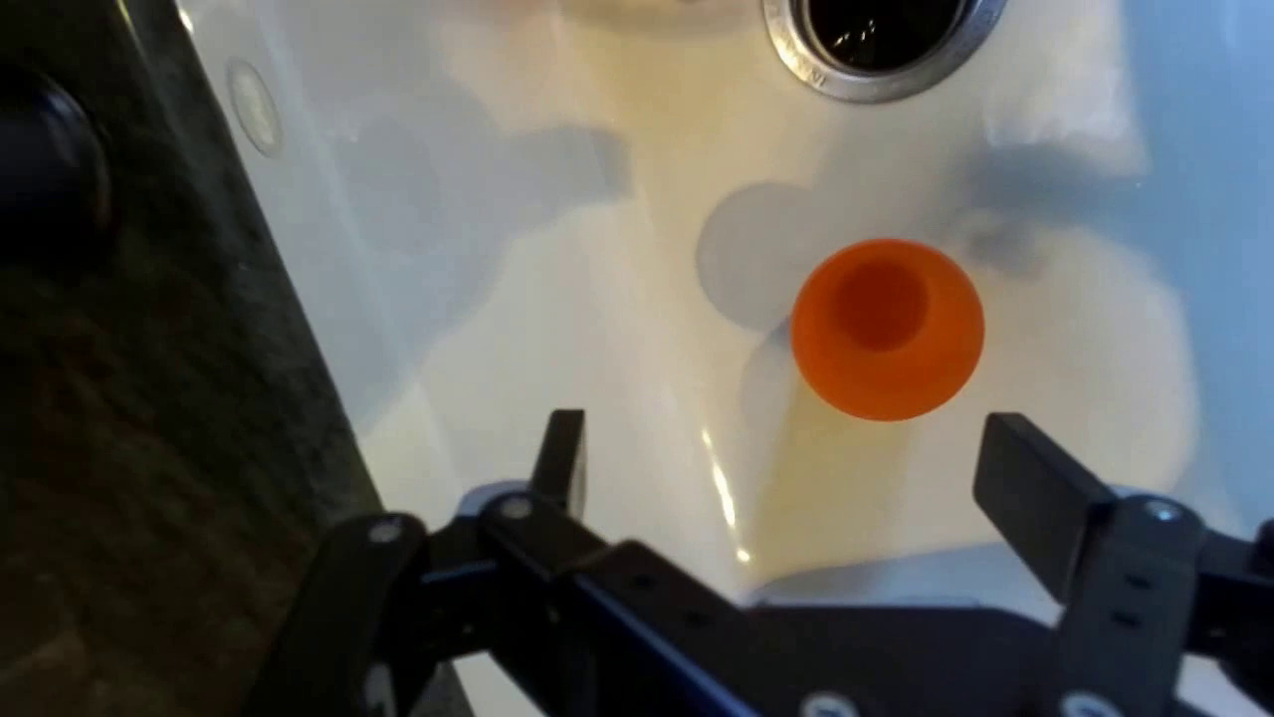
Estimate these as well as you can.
Measuring sideways from the drain at x=869, y=51, which edge of the frame, right or left, could a ruler reach only in the longest distance?

left

If you index the photo as a matrix with rows counted from the top, does the drain at x=869, y=51 sit in a later row than the orange tapered plastic cup at x=887, y=312?

no

